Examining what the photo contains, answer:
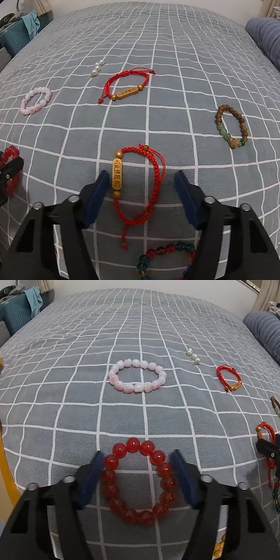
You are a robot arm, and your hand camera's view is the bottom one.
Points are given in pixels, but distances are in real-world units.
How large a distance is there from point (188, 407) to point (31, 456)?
0.614ft

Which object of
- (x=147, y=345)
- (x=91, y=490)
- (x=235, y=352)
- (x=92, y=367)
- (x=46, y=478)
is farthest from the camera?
(x=235, y=352)

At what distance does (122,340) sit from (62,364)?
128 mm

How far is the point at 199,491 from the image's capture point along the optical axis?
0.217 feet

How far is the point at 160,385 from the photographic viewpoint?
169 millimetres

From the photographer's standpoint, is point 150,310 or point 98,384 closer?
point 98,384

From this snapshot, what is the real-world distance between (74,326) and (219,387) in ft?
1.383

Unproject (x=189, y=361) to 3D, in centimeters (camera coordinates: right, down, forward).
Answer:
(8.9, -10.6, 21.2)

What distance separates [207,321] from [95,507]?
768 millimetres

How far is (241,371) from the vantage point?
0.754ft

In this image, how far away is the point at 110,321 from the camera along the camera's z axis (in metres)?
0.322

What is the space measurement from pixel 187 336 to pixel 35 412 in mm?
366

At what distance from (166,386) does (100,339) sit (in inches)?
7.44

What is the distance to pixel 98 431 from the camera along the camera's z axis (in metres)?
0.129

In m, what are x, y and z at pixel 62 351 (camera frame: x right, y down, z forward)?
(-0.155, -0.138, 0.212)

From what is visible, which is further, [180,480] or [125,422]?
[125,422]

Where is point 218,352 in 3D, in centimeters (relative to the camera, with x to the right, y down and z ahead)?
(20.1, -17.1, 26.6)

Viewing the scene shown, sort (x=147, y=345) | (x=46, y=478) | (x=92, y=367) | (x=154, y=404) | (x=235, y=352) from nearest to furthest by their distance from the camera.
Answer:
(x=46, y=478), (x=154, y=404), (x=92, y=367), (x=147, y=345), (x=235, y=352)

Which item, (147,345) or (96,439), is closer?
(96,439)

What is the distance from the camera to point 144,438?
13.0 cm

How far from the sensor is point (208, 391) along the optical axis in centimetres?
17.4

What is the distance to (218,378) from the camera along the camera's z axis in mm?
196

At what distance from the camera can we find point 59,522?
3.9 centimetres
